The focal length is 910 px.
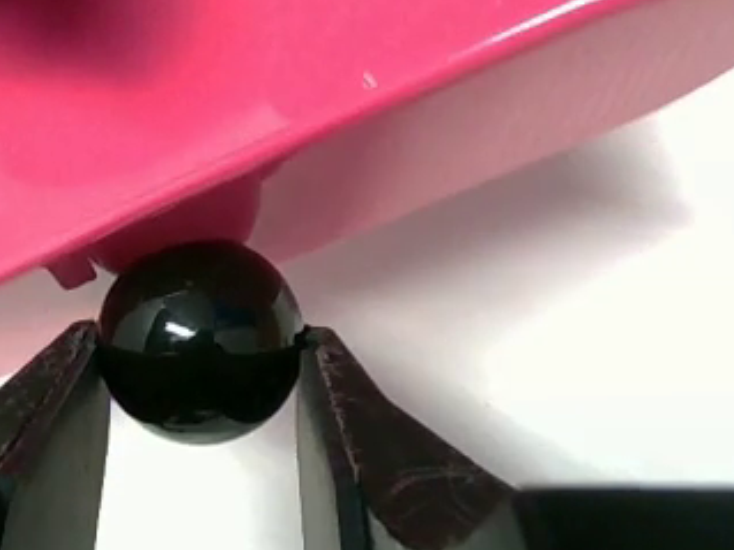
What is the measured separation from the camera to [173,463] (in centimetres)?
23.8

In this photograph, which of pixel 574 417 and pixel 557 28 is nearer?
pixel 557 28

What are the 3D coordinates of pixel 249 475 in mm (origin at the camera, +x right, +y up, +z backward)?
(-30, -51, -230)

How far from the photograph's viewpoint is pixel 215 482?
23.4cm

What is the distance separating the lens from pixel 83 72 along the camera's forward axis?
0.549 feet

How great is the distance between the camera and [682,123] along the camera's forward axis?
0.665ft

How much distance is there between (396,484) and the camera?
8.3 cm

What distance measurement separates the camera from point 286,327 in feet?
0.428

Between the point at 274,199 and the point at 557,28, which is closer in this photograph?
the point at 557,28

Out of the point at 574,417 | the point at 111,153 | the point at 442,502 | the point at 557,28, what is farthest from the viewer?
the point at 574,417

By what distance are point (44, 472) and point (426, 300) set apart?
0.444ft

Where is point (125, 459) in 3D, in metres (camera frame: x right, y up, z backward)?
(-0.066, -0.051, -0.243)

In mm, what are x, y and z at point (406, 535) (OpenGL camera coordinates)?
(3, -18, -66)

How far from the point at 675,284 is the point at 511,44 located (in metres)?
0.112

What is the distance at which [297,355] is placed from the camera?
13.3cm

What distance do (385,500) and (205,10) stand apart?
10.9 cm

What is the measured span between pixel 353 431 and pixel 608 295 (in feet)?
0.399

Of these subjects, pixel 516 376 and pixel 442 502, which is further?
pixel 516 376

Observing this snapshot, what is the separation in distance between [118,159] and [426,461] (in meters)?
0.099

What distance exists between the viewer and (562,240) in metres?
0.209

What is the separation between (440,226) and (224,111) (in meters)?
0.077

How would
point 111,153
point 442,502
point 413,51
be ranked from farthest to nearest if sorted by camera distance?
point 111,153
point 413,51
point 442,502

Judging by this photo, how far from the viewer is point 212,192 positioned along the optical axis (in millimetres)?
117
